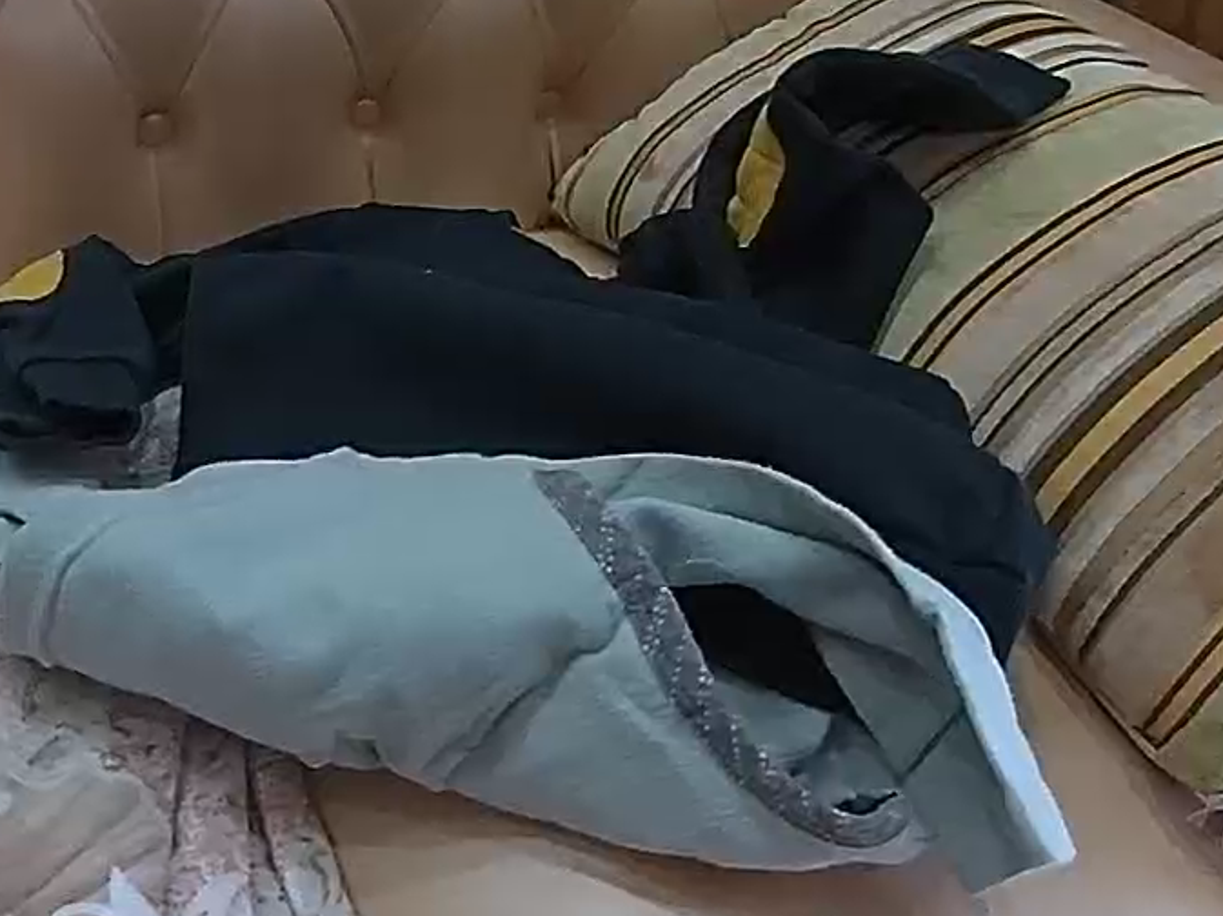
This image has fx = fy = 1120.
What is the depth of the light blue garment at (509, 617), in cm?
35.8
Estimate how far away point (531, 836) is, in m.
0.372
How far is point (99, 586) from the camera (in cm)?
33.6
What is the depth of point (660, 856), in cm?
36.9
